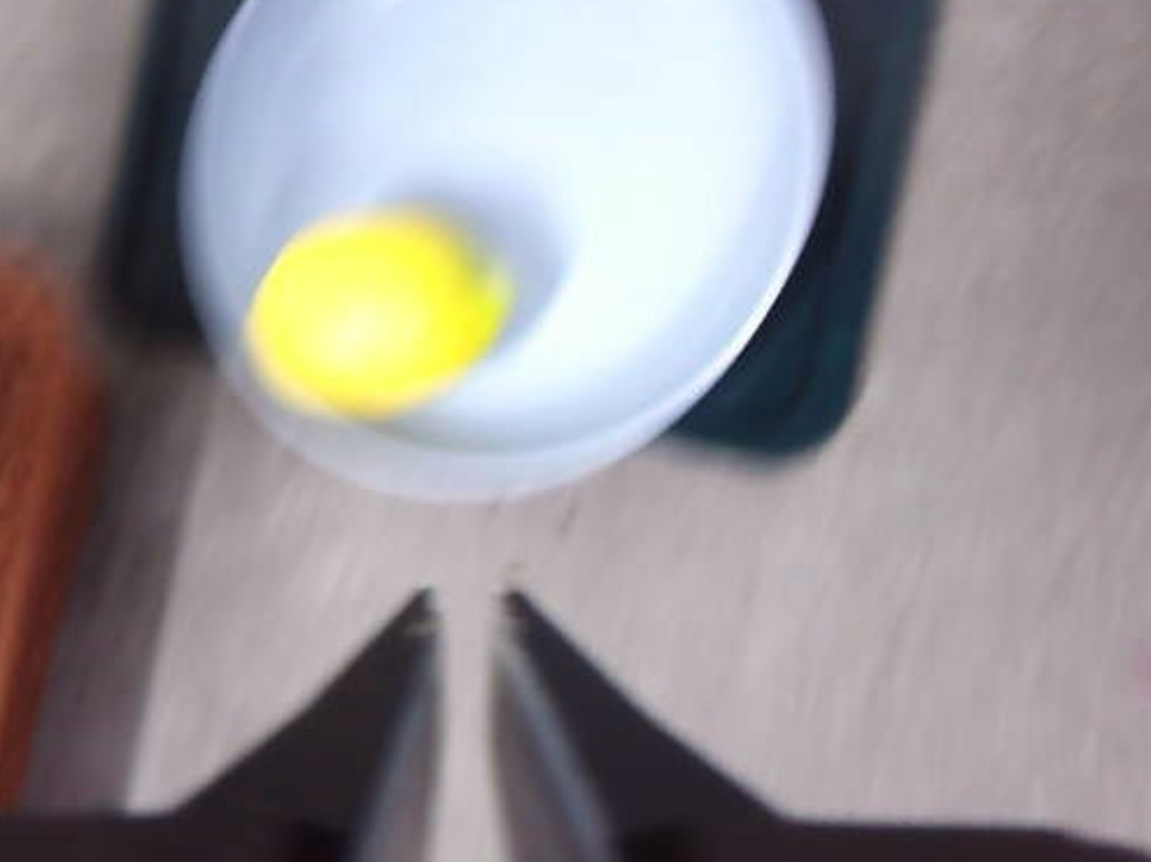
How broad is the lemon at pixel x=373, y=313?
2.9 inches
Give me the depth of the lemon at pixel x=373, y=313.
11.4 inches
